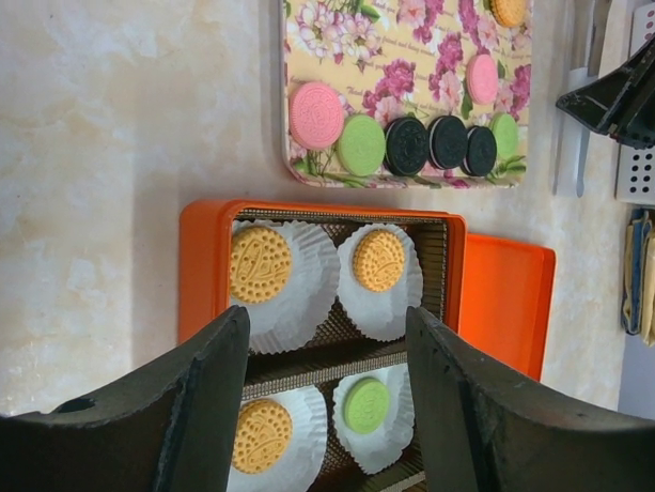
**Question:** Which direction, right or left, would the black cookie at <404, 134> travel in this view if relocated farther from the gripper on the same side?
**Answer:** Right

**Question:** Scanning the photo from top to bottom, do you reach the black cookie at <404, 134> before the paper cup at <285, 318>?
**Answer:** Yes

